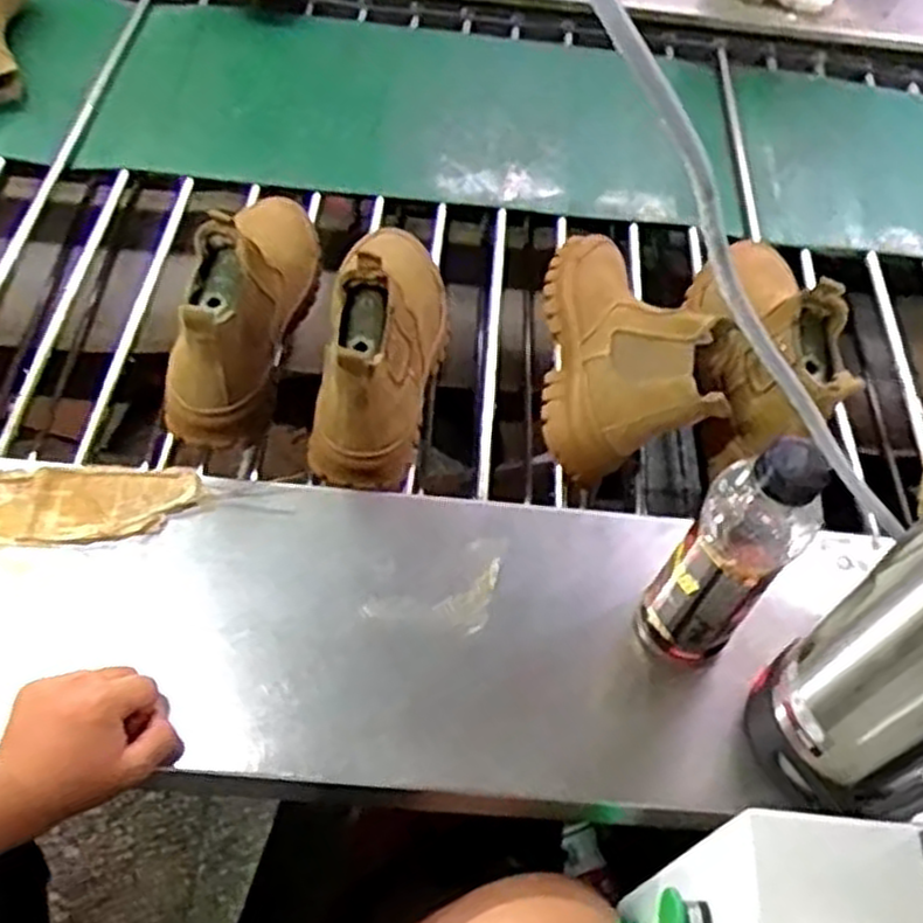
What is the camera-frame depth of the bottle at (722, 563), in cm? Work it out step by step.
Edge pixels: (815, 445), (649, 645)
Real span across the view ≈ 17.8 cm
Span in pixels = √((815 - 649)² + (645 - 445)²) = 260 px
Focal length ≈ 900 px
Distance from the camera = focal length · real span / span in pixels = 900 · 17.8 / 260 = 61.6 cm
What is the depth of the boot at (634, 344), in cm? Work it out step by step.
Edge pixels: (593, 234), (593, 483)
Real span across the view ≈ 23.8 cm
Span in pixels = 483 - 234 = 249 px
Distance from the camera = focal length · real span / span in pixels = 900 · 23.8 / 249 = 86.0 cm
